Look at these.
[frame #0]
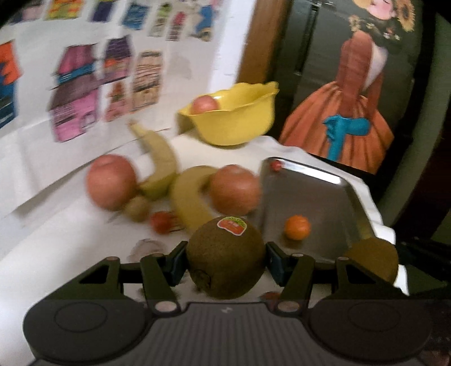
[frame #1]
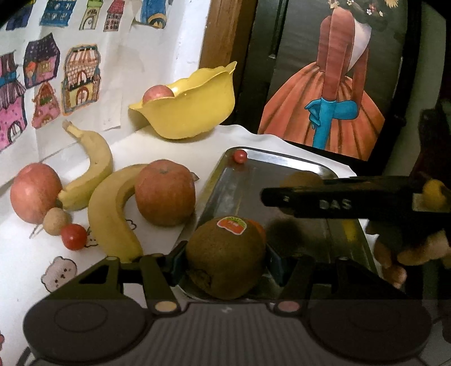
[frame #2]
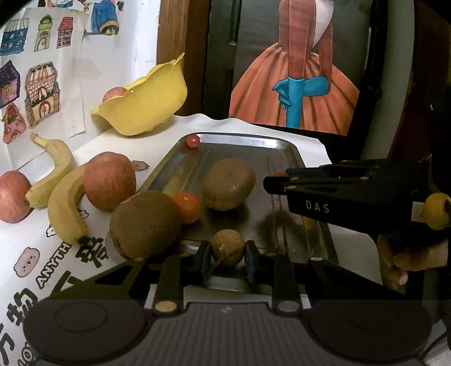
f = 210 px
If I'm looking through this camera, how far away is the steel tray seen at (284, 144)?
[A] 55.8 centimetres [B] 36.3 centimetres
[B]
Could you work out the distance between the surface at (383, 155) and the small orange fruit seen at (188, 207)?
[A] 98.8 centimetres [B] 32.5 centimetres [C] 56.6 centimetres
[A]
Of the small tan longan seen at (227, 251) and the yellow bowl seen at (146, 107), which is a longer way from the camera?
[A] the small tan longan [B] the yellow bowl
[B]
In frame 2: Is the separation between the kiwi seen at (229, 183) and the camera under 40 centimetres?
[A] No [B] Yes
[B]
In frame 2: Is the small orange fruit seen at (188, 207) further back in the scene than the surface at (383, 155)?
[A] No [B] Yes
[A]
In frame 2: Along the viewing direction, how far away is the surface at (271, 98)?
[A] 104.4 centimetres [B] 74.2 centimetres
[B]
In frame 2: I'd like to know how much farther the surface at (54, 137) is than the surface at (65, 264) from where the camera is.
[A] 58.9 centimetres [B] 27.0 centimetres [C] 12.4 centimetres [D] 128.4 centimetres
[C]
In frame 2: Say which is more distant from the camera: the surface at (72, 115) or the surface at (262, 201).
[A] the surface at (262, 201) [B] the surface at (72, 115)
[B]
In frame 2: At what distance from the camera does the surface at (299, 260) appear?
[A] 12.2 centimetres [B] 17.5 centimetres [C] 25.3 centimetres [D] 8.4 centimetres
[B]
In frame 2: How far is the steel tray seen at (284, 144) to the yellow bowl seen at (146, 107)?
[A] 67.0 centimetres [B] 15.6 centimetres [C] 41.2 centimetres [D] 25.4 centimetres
[D]
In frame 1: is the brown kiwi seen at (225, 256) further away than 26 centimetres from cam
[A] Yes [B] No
[B]
